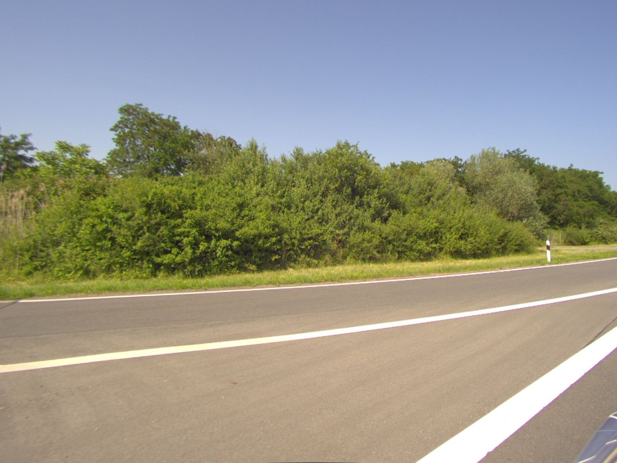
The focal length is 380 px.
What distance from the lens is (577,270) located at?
14.2 metres

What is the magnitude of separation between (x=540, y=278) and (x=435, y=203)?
13.7 meters

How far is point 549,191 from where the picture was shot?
5336 cm

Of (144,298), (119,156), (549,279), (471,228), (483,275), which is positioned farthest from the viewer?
(119,156)

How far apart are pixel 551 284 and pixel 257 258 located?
33.0ft

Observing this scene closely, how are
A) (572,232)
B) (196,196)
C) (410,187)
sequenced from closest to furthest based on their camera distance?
(196,196), (410,187), (572,232)

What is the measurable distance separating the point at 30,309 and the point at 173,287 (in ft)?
11.3

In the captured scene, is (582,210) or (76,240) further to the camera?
(582,210)

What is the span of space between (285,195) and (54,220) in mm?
9557

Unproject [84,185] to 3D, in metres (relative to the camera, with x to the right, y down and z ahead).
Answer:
(-10.80, -2.13, 18.63)

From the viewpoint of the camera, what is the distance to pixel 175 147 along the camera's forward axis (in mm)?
42493

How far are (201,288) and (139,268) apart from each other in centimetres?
412

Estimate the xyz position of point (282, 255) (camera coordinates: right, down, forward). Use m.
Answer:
(-1.13, 0.99, 16.49)

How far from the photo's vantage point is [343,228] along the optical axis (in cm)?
1963

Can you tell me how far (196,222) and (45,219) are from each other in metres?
6.75

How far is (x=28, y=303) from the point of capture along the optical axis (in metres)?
8.32

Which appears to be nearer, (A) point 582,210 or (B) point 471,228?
(B) point 471,228

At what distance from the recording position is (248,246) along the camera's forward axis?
1508cm

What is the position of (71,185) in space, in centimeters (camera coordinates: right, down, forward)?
(-1139, -216, 1858)

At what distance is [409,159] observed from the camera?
61368 millimetres

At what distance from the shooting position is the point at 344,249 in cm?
1849

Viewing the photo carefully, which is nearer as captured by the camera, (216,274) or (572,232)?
(216,274)

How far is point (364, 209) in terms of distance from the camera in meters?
21.3
